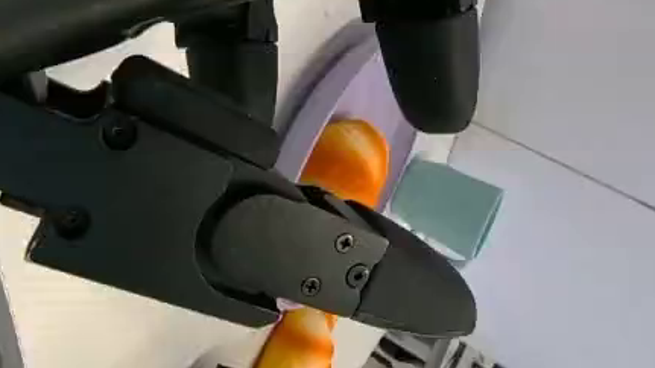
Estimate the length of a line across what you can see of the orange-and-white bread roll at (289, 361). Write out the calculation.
Physical span ~ 5.5 cm
Edge pixels: (259, 358), (330, 366)
Span in the image = sqrt((330 - 259)**2 + (366 - 358)**2) = 71 px
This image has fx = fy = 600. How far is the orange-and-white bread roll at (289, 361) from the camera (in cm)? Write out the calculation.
Distance from the camera = focal length * physical span / span in the image = 600 * 5.5 / 71 = 46.5 cm
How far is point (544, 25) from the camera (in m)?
0.667
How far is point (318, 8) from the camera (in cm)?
33.6
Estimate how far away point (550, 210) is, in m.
0.763
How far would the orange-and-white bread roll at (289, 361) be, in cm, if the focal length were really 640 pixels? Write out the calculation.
Distance from the camera = focal length * physical span / span in the image = 640 * 5.5 / 71 = 49.6 cm
